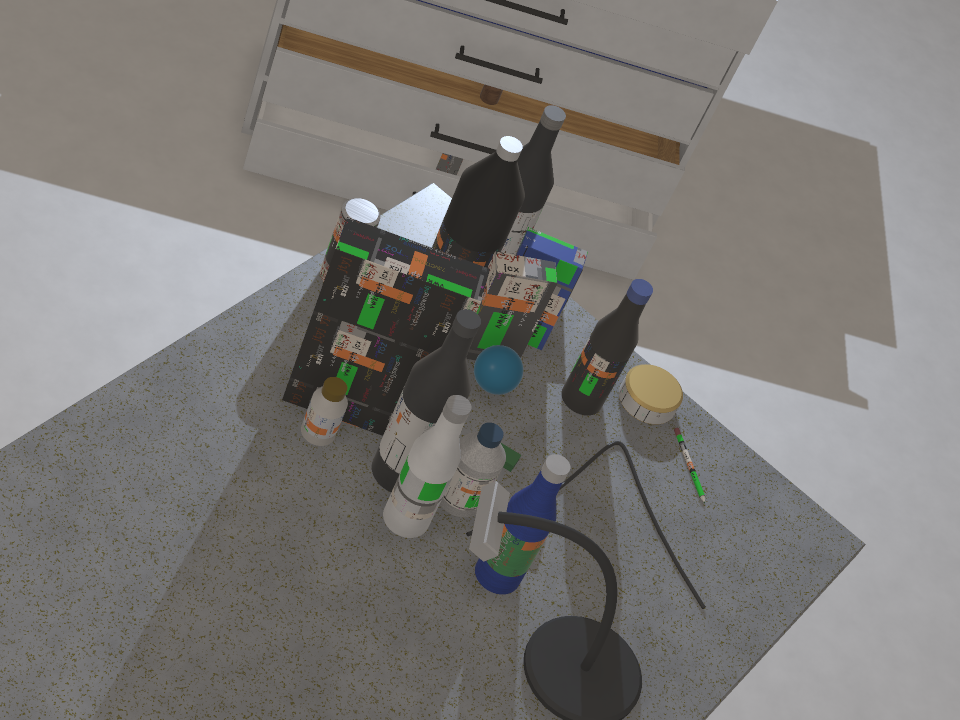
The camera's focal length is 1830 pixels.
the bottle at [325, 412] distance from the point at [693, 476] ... 0.5 m
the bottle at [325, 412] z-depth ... 2.3 m
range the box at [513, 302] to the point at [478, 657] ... 0.5 m
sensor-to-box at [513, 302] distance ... 2.4 m
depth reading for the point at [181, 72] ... 3.6 m
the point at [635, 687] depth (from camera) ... 2.2 m
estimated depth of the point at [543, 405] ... 2.5 m
